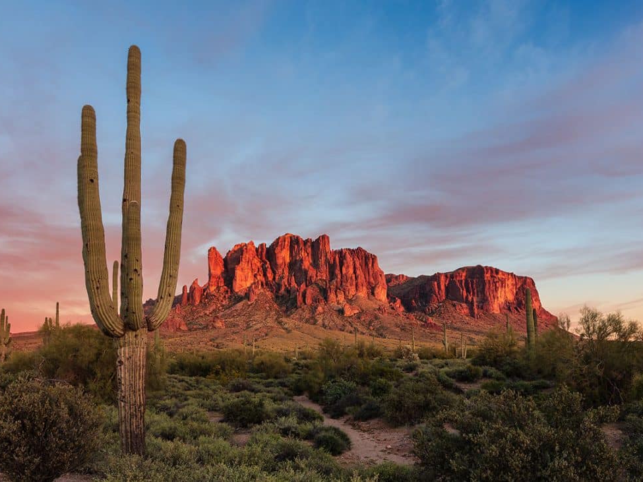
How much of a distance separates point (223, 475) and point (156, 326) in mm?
3430

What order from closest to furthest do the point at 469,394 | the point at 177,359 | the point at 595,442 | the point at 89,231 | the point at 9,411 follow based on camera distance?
the point at 595,442
the point at 9,411
the point at 89,231
the point at 469,394
the point at 177,359

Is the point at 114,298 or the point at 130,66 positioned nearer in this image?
the point at 130,66

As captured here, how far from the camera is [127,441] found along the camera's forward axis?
26.6 feet

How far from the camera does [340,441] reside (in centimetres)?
1203

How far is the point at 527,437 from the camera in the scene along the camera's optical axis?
19.4ft

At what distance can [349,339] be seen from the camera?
78512 millimetres

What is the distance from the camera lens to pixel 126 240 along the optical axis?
29.0 feet

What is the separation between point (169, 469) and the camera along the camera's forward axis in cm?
722

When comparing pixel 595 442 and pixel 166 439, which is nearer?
pixel 595 442

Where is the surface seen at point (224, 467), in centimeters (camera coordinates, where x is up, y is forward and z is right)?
(-360, 702, -154)

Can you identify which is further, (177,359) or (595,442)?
(177,359)

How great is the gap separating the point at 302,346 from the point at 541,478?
64.4m

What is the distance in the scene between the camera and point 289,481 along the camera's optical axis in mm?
6787

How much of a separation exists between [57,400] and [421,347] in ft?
146

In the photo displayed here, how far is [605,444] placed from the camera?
5.96 meters

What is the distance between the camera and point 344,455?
1165cm

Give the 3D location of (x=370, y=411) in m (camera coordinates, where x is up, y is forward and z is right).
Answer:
(-6.41, 16.57, 1.86)

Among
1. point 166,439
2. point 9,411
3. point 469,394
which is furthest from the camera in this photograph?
point 469,394

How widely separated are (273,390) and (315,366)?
4.07 m

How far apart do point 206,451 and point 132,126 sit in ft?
23.1

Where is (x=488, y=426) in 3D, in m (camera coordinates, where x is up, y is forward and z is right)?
(-2.83, 6.68, 2.54)

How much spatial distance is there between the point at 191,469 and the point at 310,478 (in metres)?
2.06
